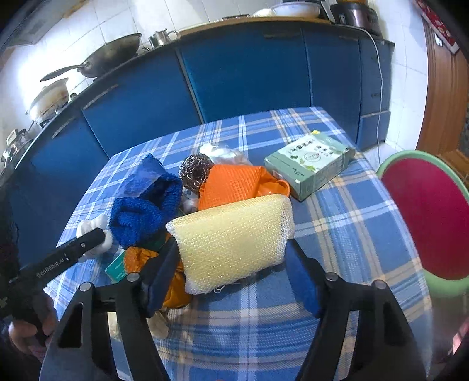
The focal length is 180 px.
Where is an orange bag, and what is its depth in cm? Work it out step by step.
Position in the image: (228, 184)
Edges: (199, 188), (273, 177)
Span in the image = √((273 - 199)² + (188 - 177)²) = 75 px
Physical span ≈ 7.2 cm
Depth = focal length · physical span / span in the image = 180 · 7.2 / 75 = 17.3 cm
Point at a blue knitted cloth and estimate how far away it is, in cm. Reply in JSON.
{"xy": [147, 200], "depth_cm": 13.7}
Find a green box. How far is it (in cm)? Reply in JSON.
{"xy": [310, 161], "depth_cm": 16.6}
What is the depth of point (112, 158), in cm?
42.8
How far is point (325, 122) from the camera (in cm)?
26.3
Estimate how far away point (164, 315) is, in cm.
11.9
